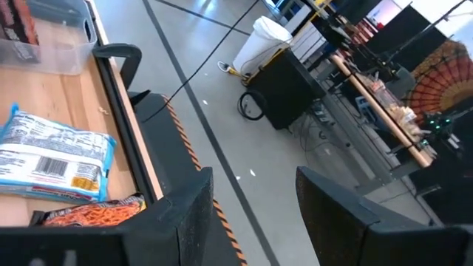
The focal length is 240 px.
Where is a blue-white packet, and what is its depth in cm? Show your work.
Location: (56, 156)
Endpoints: (47, 199), (60, 123)
Size in the image = sqrt((60 - 47)^2 + (199 - 123)^2) = 77 px
Physical size: about 10.6 cm
Depth = focal length * physical size / size in the image = 240 * 10.6 / 77 = 33.0 cm
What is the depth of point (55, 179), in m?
0.297
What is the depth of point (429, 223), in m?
3.174
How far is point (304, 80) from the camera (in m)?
2.139
